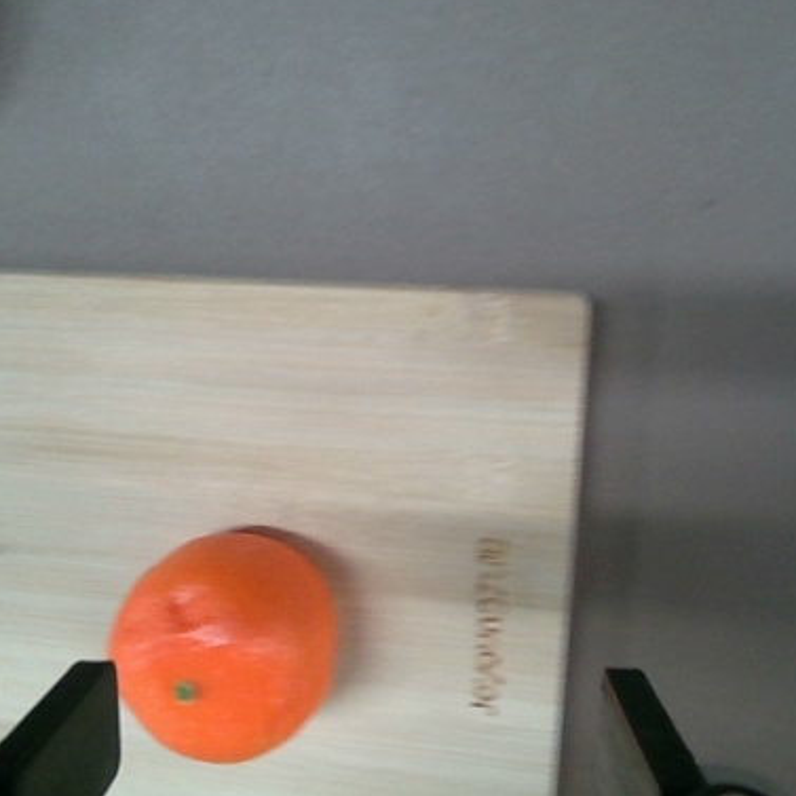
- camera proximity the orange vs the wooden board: orange
